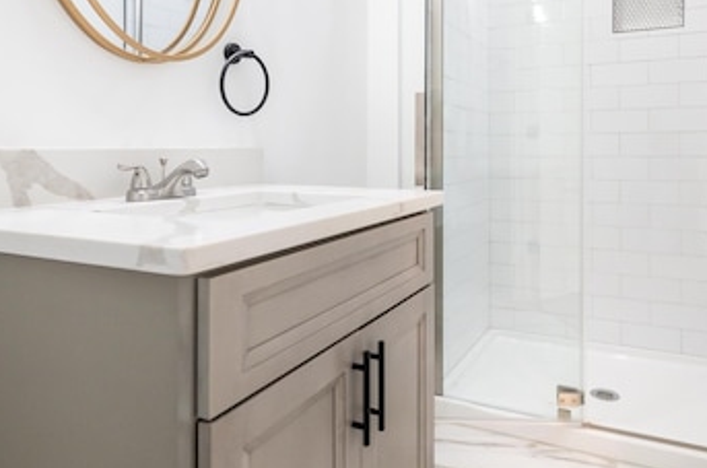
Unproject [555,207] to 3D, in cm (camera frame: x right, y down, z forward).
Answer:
(78, -11, 207)

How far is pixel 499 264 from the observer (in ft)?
7.32

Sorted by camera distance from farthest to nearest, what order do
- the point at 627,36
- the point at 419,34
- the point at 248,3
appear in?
the point at 627,36 → the point at 419,34 → the point at 248,3

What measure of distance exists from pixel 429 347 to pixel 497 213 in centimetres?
104

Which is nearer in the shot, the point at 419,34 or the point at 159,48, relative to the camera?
the point at 159,48

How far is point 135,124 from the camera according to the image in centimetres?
124

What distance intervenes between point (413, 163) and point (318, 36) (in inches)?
22.2

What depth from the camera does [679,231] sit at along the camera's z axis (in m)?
2.36

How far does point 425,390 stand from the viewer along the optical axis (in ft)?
4.23

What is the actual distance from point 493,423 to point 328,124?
117 cm

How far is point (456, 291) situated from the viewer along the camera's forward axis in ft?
7.01

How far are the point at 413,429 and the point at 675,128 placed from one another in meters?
1.89

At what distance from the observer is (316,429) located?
2.93 feet

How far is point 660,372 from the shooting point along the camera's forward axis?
231cm

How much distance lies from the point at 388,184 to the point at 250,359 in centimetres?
137

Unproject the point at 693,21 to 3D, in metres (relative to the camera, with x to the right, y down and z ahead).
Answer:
(1.49, -0.92, 2.19)

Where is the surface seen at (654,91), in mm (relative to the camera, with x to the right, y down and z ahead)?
(1360, -638, 2312)

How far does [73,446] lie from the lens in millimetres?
789

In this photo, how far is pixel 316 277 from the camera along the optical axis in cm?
87

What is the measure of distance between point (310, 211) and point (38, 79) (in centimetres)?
57

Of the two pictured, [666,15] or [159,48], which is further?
[666,15]

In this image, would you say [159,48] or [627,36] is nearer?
[159,48]

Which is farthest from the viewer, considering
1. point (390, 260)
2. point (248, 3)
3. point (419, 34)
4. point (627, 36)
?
point (627, 36)
